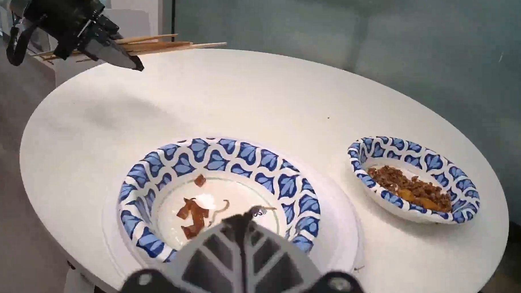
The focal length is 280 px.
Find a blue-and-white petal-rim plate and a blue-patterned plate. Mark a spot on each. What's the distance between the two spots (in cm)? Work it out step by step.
Blue-and-white petal-rim plate: pixel (405, 155), depth ≈ 41.6 cm
Blue-patterned plate: pixel (245, 175), depth ≈ 32.3 cm
Difference across the image ≈ 25.2 cm
Depth difference = 41.6 - 32.3 = 9.3 cm
Straight-line distance = sqrt(difference across the image^2 + depth difference^2) = sqrt(25.2^2 + 9.3^2) = 26.9 cm
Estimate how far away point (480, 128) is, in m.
0.761
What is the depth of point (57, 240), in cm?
24.7
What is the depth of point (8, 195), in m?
1.220
